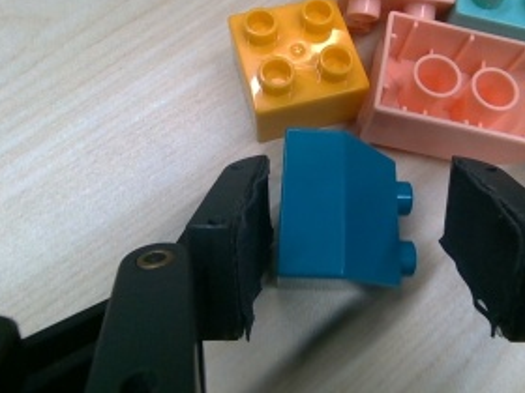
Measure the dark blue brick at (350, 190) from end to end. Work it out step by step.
True size ≈ 3.0 cm
Edge pixels: (344, 278), (354, 137)
Size in pixels = √((354 - 344)² + (278 - 137)²) = 141 px
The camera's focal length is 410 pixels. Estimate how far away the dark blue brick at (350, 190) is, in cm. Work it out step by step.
Depth = focal length · true size / size in pixels = 410 · 3.0 / 141 = 8.7 cm
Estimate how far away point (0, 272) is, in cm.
10.3
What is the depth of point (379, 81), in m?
0.102
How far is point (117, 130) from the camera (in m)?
0.118
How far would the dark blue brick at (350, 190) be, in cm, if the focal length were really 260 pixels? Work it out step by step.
Depth = focal length · true size / size in pixels = 260 · 3.0 / 141 = 5.5 cm
